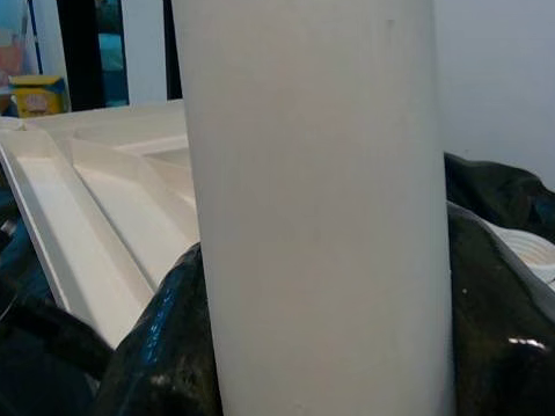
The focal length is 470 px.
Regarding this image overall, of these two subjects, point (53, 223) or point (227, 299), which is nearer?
point (227, 299)

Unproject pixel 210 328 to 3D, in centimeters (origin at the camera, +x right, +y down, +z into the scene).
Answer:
(-0.9, 1.7, 6.6)

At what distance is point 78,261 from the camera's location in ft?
1.231

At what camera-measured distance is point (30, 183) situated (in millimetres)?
463

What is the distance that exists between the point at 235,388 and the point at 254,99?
38 mm

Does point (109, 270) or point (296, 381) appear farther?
point (109, 270)

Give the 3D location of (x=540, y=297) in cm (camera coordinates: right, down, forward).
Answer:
(3.4, 1.2, 6.1)

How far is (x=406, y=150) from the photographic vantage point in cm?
5.9

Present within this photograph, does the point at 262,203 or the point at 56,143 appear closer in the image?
the point at 262,203

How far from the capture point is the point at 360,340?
0.059 m

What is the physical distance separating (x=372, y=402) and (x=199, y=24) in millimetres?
53

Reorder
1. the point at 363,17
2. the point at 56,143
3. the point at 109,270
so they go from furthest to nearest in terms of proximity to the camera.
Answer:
1. the point at 56,143
2. the point at 109,270
3. the point at 363,17

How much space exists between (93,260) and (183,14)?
352 millimetres

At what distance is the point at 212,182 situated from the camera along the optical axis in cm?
6.1

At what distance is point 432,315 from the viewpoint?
2.48 inches

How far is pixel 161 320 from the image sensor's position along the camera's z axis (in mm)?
66

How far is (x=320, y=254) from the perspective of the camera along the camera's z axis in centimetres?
5.7

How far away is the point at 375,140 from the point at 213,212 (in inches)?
0.90

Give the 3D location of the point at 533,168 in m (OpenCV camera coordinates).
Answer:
(0.319, -0.049, 0.577)

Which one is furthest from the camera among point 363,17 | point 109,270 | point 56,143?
point 56,143

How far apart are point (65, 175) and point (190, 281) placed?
0.468 meters

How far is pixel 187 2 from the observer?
5.9 centimetres

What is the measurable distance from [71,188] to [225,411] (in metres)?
0.449
